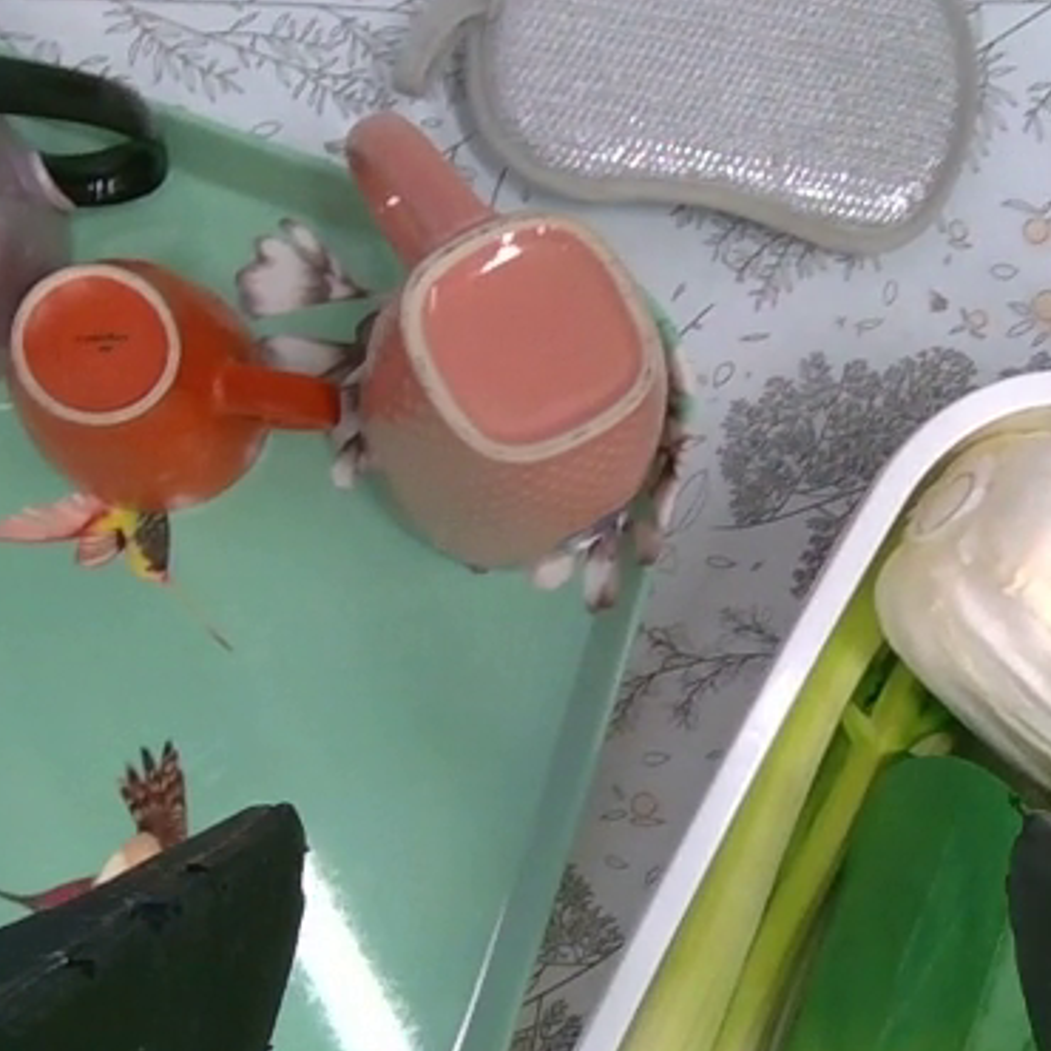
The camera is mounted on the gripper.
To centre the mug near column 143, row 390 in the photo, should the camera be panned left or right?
left
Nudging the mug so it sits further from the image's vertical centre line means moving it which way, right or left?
left
